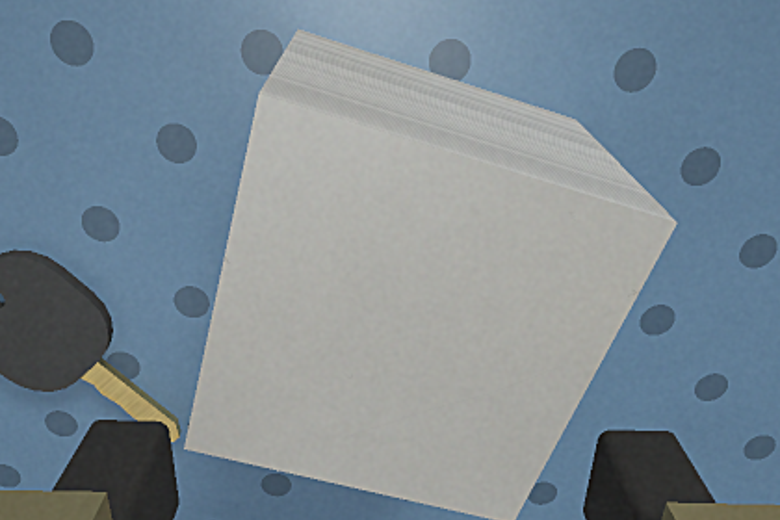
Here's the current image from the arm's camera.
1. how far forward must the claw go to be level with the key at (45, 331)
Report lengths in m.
approx. 0.044 m
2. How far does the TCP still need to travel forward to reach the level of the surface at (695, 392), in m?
approx. 0.048 m
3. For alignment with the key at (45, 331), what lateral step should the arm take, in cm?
left by 6.7 cm
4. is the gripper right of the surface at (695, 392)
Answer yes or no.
no
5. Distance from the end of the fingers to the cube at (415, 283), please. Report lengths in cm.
approx. 3.2 cm
